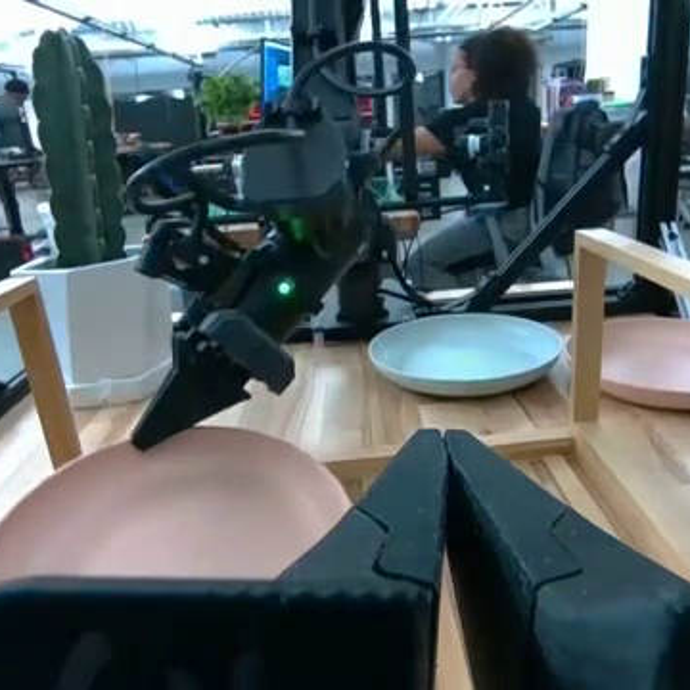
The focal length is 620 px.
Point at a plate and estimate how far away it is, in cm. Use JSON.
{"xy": [457, 355], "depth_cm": 67.7}
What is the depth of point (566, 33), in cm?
379.3
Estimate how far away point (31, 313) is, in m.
0.400
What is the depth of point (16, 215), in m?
4.104
